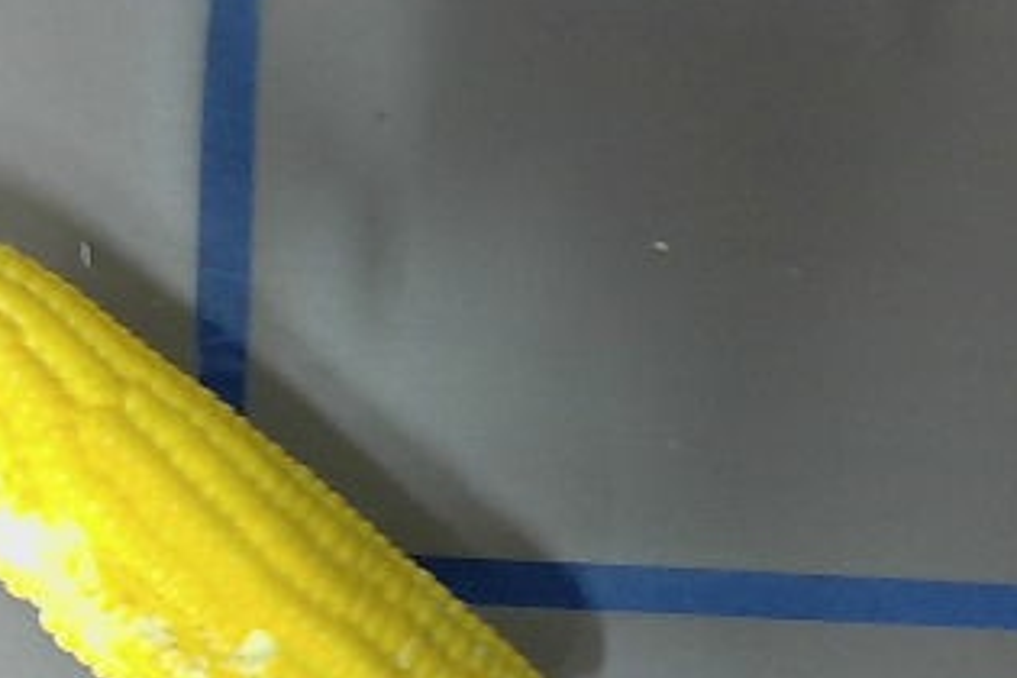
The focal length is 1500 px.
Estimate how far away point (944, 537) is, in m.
0.306
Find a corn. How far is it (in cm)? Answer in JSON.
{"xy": [169, 540], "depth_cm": 25.0}
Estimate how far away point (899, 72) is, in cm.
28.5
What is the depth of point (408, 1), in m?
0.277
